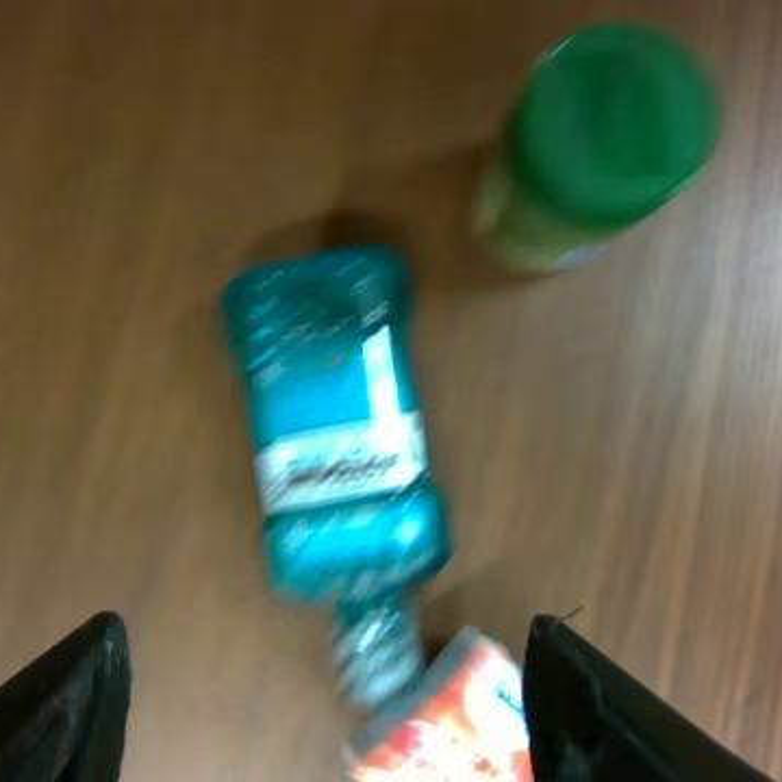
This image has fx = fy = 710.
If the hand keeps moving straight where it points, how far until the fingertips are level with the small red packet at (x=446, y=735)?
Approximately 0.106 m
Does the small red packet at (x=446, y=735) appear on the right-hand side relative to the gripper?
Yes
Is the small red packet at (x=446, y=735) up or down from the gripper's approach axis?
Down
